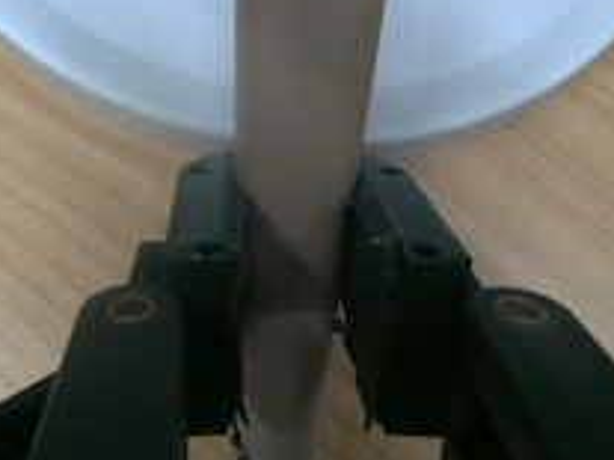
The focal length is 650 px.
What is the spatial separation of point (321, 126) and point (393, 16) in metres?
0.08

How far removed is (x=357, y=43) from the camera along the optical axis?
7.3 centimetres

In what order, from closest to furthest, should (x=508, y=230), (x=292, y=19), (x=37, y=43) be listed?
(x=292, y=19) → (x=37, y=43) → (x=508, y=230)

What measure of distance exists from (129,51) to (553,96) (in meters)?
0.10

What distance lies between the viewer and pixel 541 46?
0.504 feet

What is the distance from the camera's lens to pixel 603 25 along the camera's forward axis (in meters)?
0.16

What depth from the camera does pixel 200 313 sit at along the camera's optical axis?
0.08 metres

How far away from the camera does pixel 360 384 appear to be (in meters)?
0.09

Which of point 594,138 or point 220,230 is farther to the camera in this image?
point 594,138

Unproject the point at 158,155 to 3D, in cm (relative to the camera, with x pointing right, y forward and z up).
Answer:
(-3.4, 14.3, 1.7)

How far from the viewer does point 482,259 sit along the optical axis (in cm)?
15.1

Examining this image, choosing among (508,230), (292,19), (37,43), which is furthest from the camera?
(508,230)

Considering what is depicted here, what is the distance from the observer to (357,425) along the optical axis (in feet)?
0.46

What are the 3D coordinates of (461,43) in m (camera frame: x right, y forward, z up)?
(0.035, 0.151, 0.043)

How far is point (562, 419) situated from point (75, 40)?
4.70 inches

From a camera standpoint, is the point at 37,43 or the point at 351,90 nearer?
the point at 351,90

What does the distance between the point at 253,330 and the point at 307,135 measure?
0.03 m

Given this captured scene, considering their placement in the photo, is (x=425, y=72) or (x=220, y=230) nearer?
(x=220, y=230)

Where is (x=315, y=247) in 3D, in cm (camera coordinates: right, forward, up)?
(0.1, 9.0, -0.2)

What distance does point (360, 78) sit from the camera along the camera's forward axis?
0.08m

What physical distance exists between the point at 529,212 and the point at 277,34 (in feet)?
0.33

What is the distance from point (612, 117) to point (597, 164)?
14mm

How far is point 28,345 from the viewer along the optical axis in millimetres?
130
